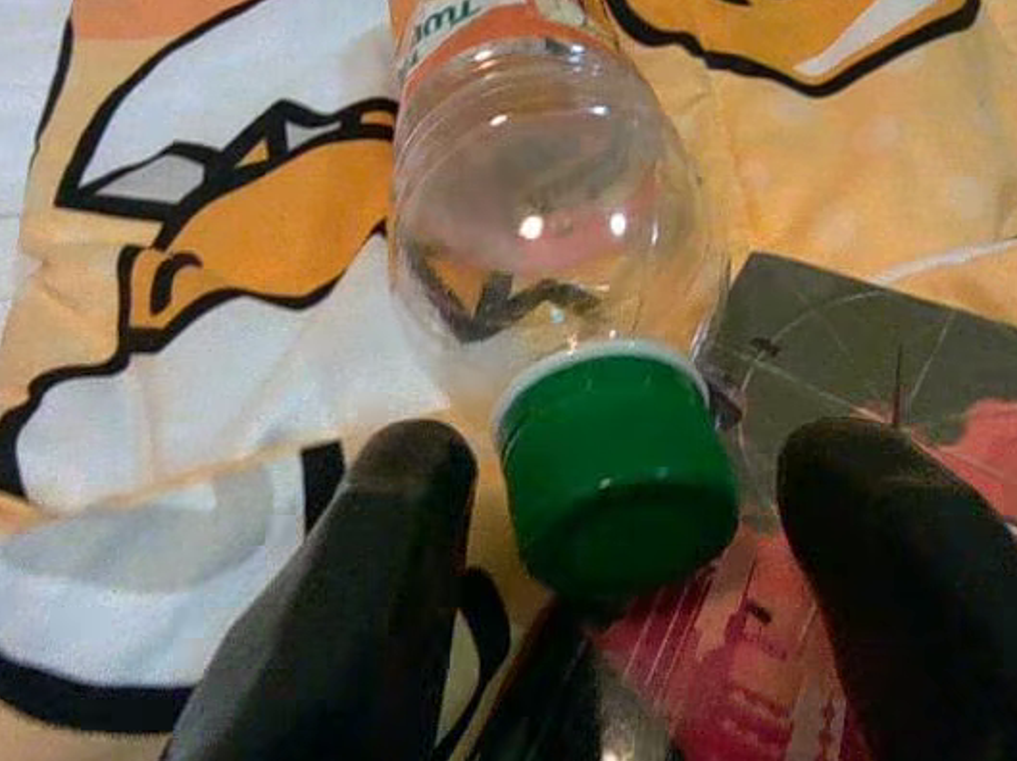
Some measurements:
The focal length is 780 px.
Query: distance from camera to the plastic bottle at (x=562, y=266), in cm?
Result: 11.9 cm.
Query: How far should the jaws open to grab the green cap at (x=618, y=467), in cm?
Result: Maybe 2.8 cm.
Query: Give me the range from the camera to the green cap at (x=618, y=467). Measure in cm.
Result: I'd estimate 9.2 cm.
